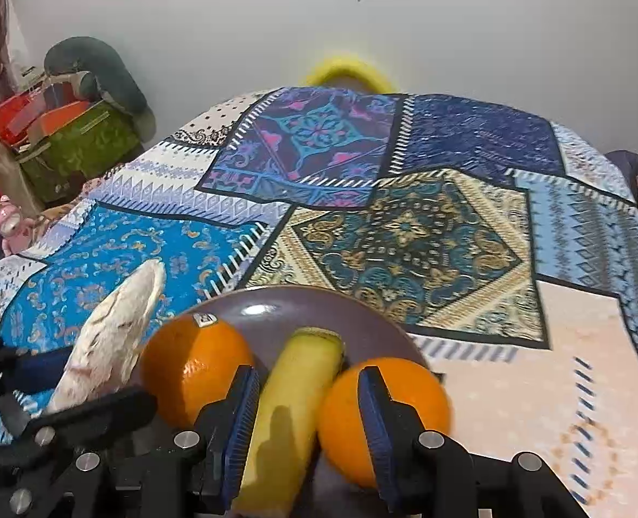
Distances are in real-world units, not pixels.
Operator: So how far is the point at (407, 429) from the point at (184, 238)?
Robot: I get 29.8 centimetres.
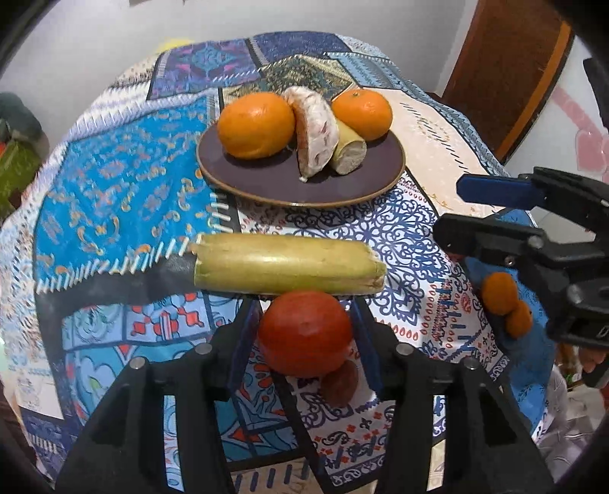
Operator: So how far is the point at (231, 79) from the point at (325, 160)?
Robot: I get 30.7 centimetres.
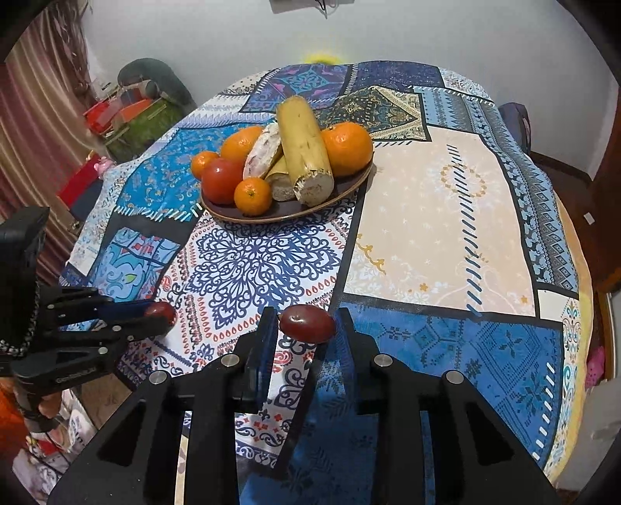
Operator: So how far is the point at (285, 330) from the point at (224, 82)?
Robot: I get 159.0 centimetres.
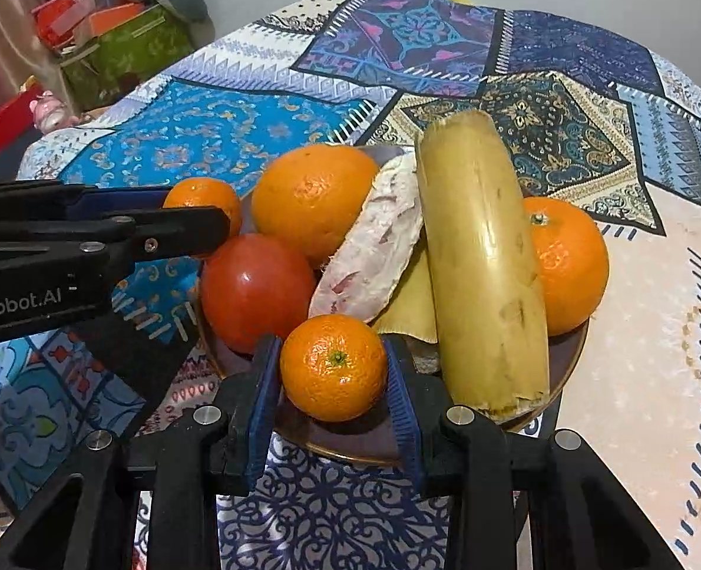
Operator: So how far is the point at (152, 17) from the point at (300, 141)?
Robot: I get 139.2 centimetres.
